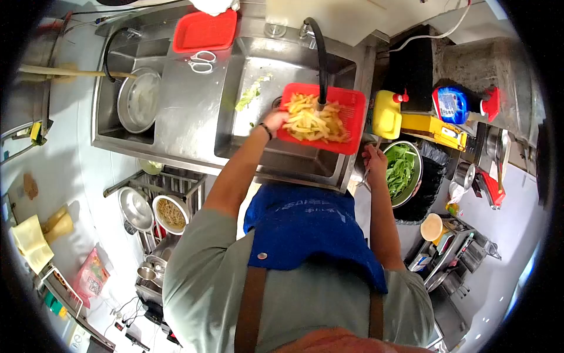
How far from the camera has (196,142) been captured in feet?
2.19

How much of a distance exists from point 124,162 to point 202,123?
0.91 meters

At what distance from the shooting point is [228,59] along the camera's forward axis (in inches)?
23.09

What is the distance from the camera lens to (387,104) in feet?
1.95

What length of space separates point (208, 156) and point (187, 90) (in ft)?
0.94

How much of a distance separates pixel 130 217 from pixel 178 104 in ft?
3.46

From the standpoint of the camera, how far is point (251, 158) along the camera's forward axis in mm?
500

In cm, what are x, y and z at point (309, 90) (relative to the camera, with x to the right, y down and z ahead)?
(11.7, -25.5, 57.1)

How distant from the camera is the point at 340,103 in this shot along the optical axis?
536 mm

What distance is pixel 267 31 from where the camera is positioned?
0.54 m

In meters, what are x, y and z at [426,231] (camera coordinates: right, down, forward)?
(1.757, 0.766, 1.429)

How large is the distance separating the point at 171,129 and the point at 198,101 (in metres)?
0.16

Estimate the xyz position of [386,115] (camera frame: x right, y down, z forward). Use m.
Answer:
(0.444, -0.199, 0.597)

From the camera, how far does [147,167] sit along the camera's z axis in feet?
3.95

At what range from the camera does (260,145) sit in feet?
1.75

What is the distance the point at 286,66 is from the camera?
32.85 inches
